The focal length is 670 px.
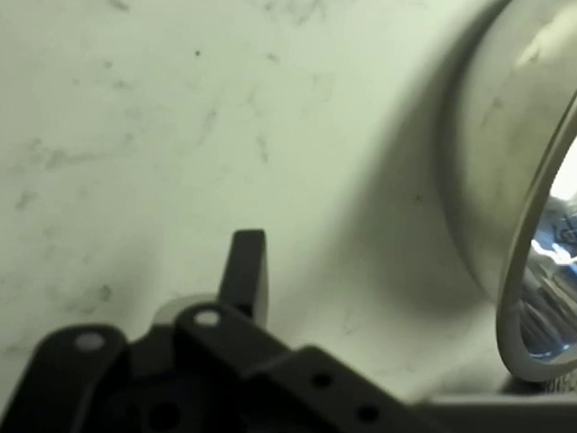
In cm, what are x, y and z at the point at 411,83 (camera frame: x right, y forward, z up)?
(4.6, 24.3, 5.0)

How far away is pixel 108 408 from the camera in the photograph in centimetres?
10.3

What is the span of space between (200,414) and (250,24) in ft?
0.376

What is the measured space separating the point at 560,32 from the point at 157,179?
13.0 cm

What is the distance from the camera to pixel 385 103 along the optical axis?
0.239 metres

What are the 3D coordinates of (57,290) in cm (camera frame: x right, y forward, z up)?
(-6.6, 19.6, -2.1)

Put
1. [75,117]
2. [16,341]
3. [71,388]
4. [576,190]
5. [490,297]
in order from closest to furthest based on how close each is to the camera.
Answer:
[71,388], [75,117], [16,341], [490,297], [576,190]

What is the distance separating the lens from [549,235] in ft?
1.003

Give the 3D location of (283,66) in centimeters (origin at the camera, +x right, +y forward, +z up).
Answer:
(-0.1, 20.4, 4.6)

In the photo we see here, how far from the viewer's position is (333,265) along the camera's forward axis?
0.267 metres

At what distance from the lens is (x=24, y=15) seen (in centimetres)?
15.4

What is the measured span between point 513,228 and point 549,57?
0.053 m

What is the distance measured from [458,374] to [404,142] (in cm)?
19.1

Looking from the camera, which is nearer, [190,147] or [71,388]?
[71,388]

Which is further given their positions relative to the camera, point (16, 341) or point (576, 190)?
point (576, 190)

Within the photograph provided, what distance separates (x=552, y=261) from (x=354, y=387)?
23.9 cm

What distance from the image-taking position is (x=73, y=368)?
10.4 cm

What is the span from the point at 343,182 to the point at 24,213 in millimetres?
113

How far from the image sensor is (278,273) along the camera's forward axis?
25.0 centimetres

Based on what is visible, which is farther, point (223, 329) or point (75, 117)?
point (75, 117)

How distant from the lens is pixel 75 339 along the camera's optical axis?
109 millimetres

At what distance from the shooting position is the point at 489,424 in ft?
0.302

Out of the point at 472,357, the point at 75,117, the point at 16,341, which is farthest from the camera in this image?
the point at 472,357
